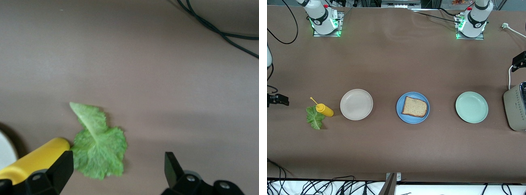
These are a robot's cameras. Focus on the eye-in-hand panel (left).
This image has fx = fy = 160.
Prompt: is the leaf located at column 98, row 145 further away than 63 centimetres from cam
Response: no

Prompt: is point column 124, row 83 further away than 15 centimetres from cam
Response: yes

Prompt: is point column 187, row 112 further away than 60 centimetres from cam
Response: no

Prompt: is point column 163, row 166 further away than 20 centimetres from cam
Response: yes

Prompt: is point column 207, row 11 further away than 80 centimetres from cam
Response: no

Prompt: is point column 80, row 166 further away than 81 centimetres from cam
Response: no

